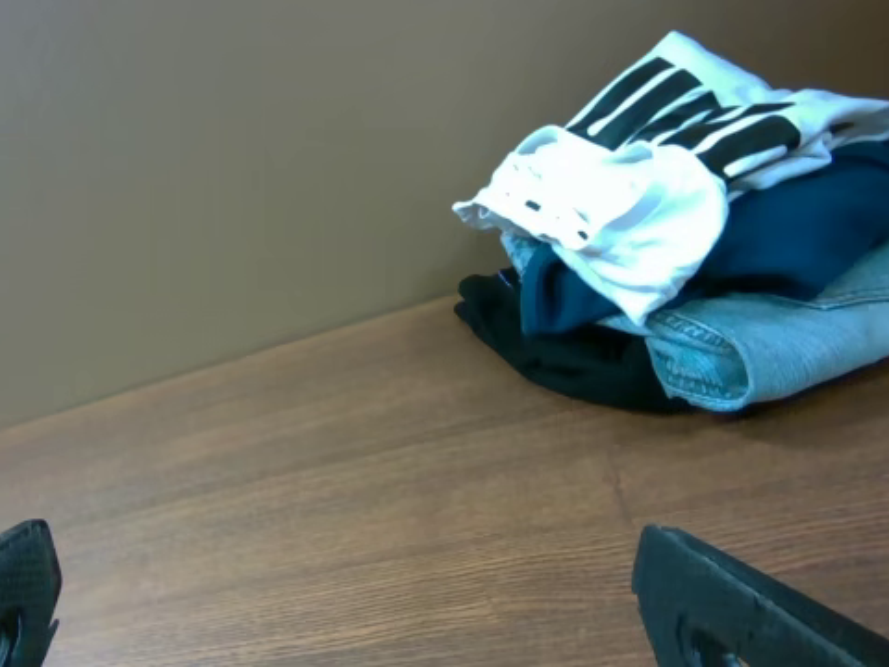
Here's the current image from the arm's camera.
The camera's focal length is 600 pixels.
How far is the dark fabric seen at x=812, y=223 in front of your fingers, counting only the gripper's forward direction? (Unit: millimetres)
251 mm.

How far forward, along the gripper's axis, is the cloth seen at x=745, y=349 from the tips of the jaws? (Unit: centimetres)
20.2 cm.

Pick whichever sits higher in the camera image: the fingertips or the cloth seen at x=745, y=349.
The cloth seen at x=745, y=349.

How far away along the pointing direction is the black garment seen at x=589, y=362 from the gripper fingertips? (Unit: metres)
0.263 m.

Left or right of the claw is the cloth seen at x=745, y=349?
Right.

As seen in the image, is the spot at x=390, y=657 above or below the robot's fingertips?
Below.

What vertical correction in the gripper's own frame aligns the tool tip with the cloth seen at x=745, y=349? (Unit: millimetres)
63 mm down.

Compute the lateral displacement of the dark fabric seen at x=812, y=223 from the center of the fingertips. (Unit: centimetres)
24.6 cm to the right.

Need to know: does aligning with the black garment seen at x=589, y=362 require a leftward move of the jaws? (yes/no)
No.

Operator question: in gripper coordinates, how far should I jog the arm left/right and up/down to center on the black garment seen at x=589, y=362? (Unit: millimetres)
142 mm to the right, 102 mm down.

